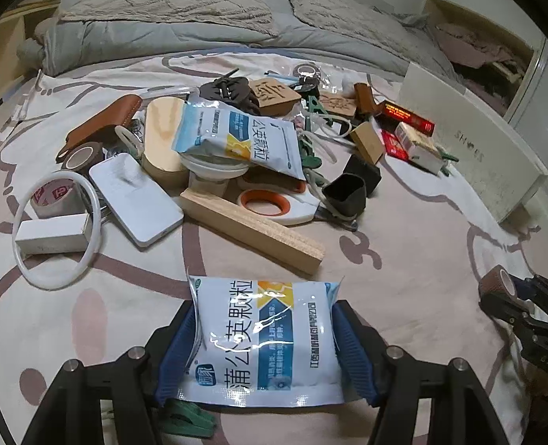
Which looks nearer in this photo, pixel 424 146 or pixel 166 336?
pixel 166 336

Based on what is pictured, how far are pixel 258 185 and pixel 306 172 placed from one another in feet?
0.14

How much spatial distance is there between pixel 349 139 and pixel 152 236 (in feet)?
0.76

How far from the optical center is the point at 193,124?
149 mm

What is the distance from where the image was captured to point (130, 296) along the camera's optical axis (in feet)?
0.37

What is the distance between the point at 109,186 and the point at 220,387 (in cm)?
14.3

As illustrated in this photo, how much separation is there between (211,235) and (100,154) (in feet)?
0.40

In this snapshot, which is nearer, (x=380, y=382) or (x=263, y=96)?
(x=380, y=382)

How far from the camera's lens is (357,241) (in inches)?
6.51

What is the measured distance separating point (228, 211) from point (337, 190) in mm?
79

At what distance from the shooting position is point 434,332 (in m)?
0.12

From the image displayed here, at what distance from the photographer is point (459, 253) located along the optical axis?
0.18m

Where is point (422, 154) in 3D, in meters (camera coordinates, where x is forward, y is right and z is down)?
(0.252, 0.183, -0.088)

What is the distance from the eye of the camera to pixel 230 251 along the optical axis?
0.471 ft

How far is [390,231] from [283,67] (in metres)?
0.35

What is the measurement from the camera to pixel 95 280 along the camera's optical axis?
0.11 metres

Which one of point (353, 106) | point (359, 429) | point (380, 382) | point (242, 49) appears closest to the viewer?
point (380, 382)

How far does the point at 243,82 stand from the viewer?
0.629 ft

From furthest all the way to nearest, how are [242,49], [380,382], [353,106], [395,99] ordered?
[395,99]
[242,49]
[353,106]
[380,382]

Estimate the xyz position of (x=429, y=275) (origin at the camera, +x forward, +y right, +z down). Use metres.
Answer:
(0.156, 0.121, 0.038)

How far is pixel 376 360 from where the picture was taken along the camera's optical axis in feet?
0.21

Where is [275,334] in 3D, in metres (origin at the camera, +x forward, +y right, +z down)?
(0.094, 0.001, 0.046)

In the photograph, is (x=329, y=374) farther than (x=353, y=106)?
No
